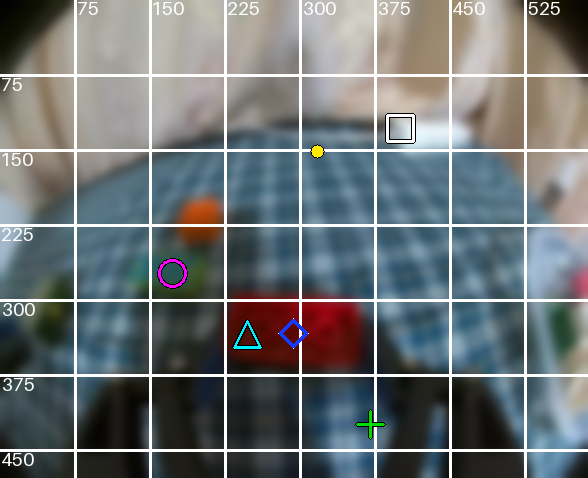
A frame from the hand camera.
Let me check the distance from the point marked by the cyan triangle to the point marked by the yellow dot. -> I get 238 millimeters.
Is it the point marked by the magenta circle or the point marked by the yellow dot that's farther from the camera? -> Farther: the point marked by the yellow dot
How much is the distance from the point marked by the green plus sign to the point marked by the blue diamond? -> Around 65 millimeters, point to point.
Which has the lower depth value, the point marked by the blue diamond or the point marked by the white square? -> The closer one is the point marked by the blue diamond.
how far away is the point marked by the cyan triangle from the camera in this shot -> Estimated at 105 millimeters.
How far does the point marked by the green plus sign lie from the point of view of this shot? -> The depth is 88 millimeters.
